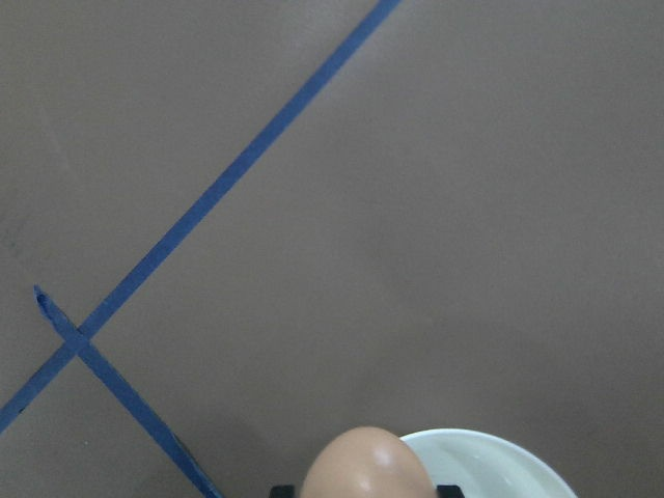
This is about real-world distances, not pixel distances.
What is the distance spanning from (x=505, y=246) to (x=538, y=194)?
0.034m

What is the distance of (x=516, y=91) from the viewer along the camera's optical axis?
270 mm

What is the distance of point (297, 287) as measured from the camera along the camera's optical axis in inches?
10.40

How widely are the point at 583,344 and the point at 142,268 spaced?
0.787 feet

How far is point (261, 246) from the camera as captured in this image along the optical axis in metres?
0.269

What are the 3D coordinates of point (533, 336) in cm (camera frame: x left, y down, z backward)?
(-10.4, 4.4, -25.0)

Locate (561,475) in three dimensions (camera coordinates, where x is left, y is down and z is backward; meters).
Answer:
(-0.114, 0.111, -0.239)

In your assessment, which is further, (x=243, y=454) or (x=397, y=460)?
(x=243, y=454)

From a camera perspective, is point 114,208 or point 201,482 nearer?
point 201,482

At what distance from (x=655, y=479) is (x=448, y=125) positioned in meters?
0.209

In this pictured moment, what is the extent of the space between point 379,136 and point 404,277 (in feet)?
0.266

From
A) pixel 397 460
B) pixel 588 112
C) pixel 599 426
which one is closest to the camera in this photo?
pixel 397 460

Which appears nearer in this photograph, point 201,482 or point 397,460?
point 397,460

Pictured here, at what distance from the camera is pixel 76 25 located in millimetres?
301

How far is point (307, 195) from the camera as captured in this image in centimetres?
27.1

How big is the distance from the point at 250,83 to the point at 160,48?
6.2 cm

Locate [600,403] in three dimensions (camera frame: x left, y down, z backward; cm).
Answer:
(-13.5, 7.6, -24.3)

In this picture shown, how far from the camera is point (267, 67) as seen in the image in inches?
11.22

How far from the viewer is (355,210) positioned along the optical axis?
268mm

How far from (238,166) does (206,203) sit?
0.091ft

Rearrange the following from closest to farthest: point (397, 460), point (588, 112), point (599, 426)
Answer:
point (397, 460) < point (599, 426) < point (588, 112)

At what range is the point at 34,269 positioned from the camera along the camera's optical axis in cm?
27.7

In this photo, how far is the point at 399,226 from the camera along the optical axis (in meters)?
0.265
